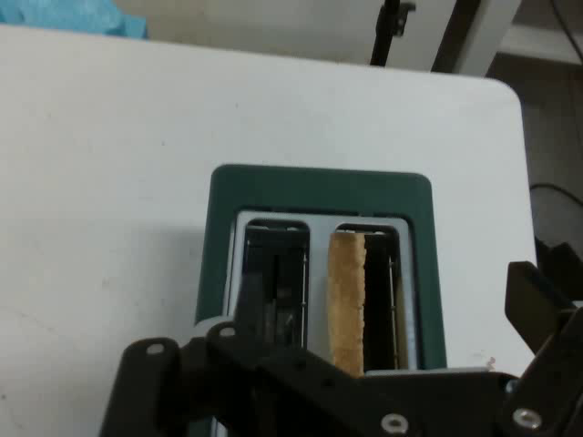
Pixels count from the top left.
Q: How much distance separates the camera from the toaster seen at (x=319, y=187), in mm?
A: Roughly 308 mm.
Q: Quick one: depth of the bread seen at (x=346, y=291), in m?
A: Looks like 0.226 m.
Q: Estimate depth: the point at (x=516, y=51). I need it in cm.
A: It's 118.5 cm away.
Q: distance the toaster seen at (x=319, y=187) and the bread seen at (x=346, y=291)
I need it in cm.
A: 9.5 cm
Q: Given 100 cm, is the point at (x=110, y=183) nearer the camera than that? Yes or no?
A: Yes
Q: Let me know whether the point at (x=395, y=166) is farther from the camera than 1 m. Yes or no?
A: No
